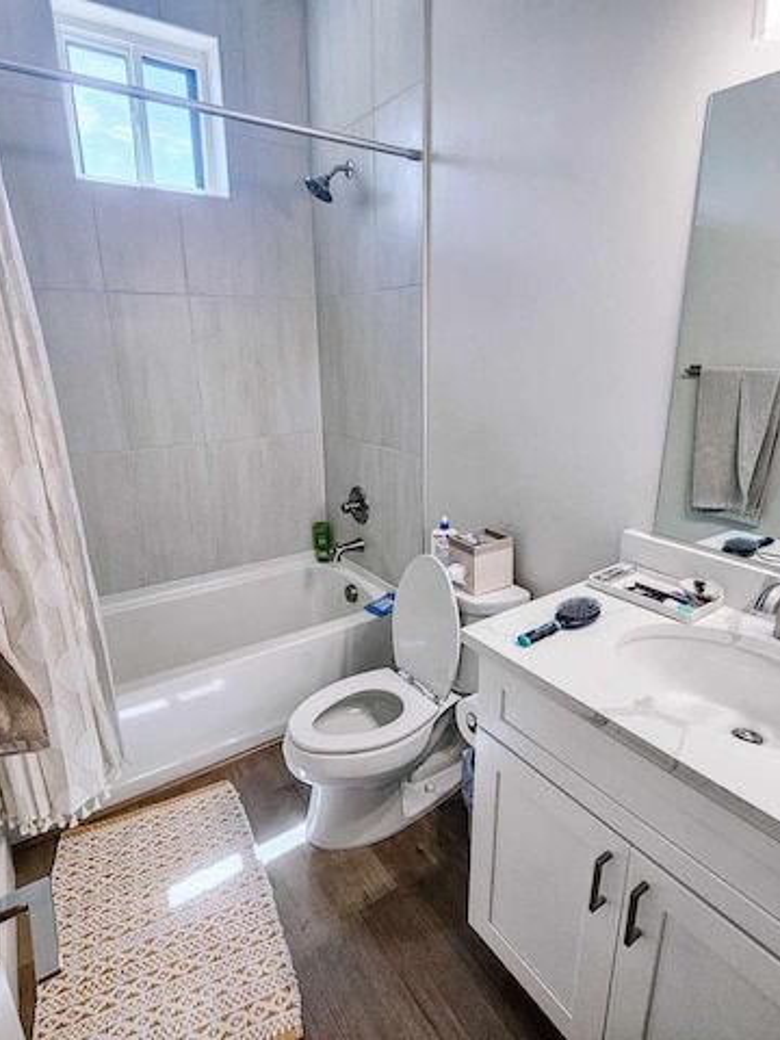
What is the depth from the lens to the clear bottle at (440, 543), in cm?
178.8
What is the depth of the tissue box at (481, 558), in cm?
171.5
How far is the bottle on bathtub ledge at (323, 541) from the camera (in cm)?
277.7
